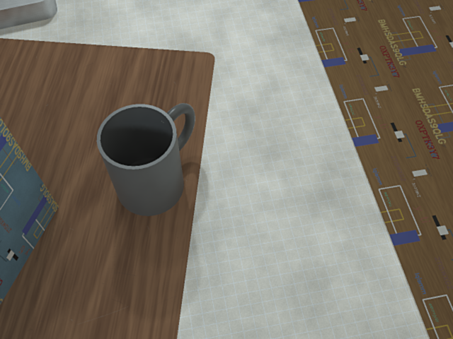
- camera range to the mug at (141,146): 49.0 cm.
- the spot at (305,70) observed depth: 57.7 cm.
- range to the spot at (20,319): 42.8 cm.
